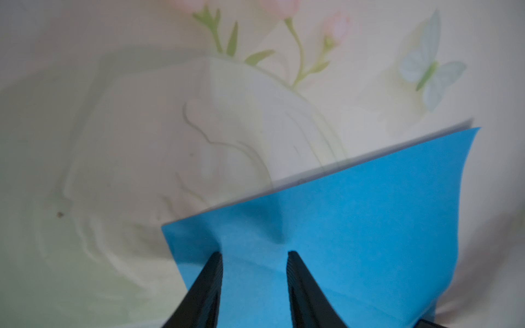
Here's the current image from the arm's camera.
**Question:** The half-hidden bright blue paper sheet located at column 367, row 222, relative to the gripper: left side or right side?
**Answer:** Right

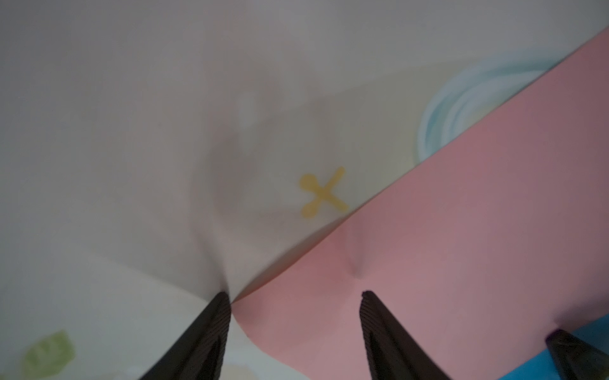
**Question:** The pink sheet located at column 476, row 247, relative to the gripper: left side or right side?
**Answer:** Right

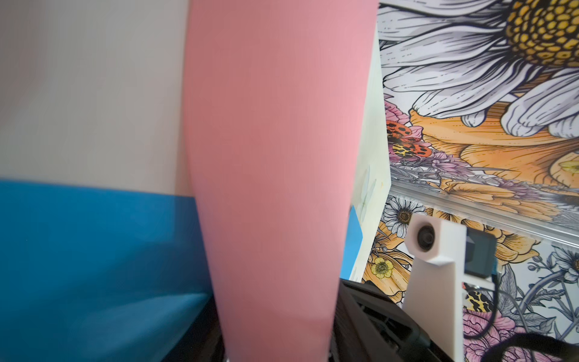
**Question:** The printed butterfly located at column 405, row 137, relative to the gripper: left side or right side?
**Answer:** Right

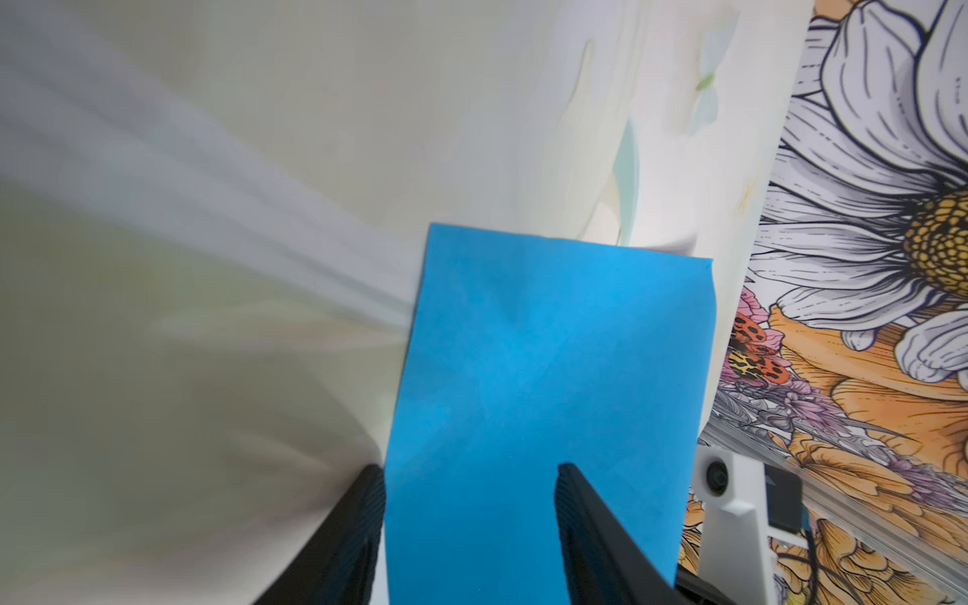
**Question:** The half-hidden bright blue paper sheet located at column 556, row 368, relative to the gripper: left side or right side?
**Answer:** Right

